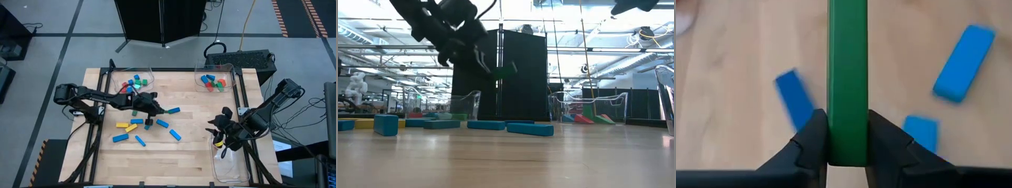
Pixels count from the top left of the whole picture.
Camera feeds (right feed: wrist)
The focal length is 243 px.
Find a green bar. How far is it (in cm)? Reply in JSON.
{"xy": [848, 58], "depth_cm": 9.2}
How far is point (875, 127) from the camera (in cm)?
8.6
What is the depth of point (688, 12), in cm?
34.7
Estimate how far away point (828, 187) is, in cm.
19.6
